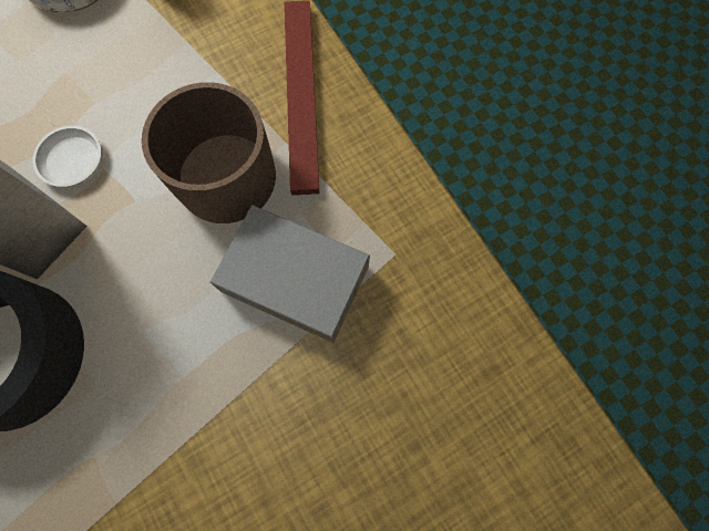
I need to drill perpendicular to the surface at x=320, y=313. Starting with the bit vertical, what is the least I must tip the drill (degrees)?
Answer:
0
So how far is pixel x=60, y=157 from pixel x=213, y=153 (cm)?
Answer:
12.4
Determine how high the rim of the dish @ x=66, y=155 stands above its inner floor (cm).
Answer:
0.8
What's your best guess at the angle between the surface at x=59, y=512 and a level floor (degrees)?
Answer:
0
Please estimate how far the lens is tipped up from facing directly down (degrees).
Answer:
16
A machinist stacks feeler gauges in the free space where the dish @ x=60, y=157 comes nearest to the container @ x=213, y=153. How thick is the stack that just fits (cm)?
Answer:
5.9
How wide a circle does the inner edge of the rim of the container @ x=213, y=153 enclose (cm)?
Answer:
7.4
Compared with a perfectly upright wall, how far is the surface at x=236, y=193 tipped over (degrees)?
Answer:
0
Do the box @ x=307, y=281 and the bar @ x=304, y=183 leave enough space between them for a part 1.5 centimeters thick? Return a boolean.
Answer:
true
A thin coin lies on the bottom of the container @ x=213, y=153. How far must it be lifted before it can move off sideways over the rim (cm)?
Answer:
6.2
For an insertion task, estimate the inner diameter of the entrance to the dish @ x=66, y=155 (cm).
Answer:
4.9
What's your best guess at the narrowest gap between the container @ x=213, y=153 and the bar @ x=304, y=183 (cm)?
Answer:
1.2
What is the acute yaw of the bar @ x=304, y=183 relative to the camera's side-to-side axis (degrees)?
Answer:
86
